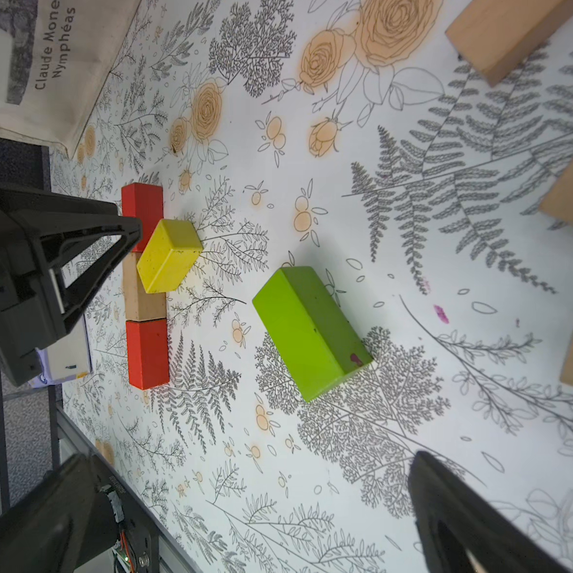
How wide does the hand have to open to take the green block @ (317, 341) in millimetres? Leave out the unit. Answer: 39
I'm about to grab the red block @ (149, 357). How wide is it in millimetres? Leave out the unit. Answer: 38
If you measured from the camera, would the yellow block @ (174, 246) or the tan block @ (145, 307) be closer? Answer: yellow block
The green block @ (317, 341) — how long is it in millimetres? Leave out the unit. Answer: 61
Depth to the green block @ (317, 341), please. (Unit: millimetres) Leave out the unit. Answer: 160
